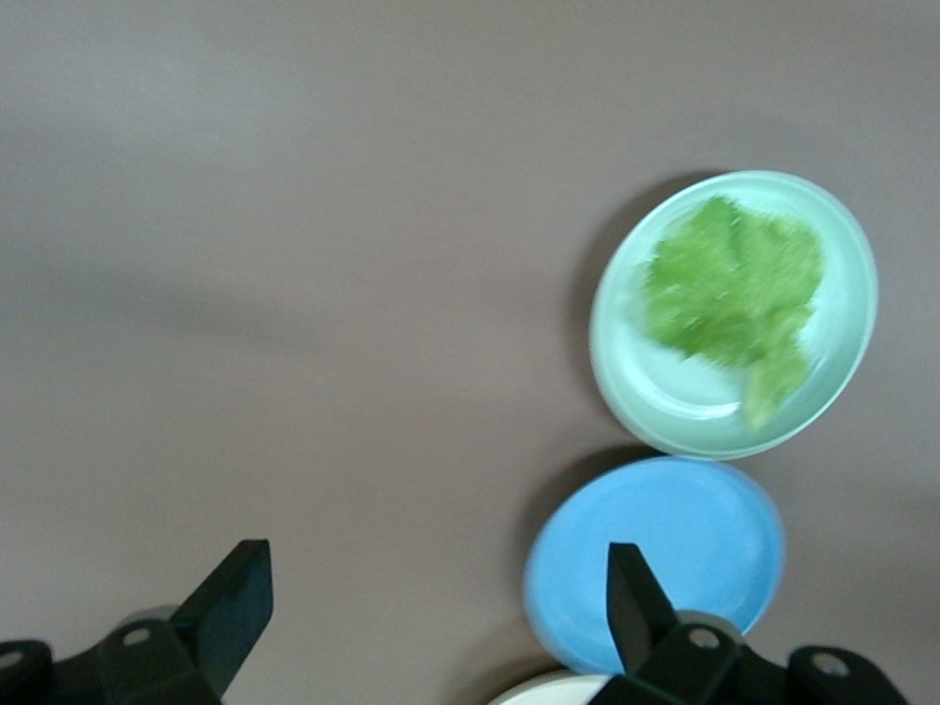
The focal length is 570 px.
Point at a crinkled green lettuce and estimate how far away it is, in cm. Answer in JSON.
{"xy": [732, 279], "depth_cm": 39.0}
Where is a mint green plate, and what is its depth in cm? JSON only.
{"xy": [677, 403], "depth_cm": 41.9}
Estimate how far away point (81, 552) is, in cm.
42.4
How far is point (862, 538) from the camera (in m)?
0.473
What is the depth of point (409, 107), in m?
0.363
